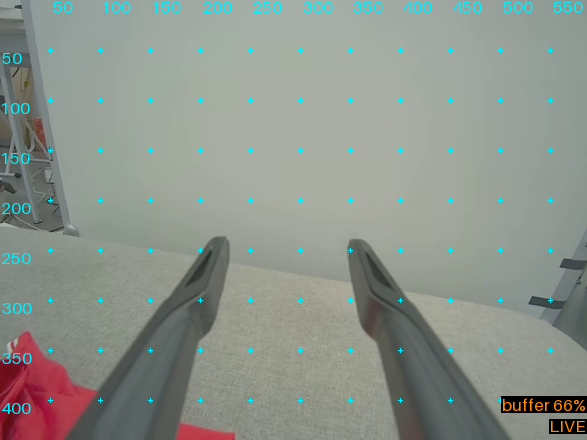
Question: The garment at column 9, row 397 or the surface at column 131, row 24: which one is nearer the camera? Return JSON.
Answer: {"estimate": "garment at column 9, row 397"}

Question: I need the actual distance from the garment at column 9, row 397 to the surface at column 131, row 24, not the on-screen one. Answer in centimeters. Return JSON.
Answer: {"estimate_cm": 66.4}

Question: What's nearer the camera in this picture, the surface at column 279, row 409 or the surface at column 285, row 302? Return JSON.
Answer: {"estimate": "surface at column 279, row 409"}

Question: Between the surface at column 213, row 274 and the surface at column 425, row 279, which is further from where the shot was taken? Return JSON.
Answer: {"estimate": "surface at column 425, row 279"}

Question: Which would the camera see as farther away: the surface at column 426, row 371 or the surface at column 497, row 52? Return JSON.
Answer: {"estimate": "surface at column 497, row 52"}

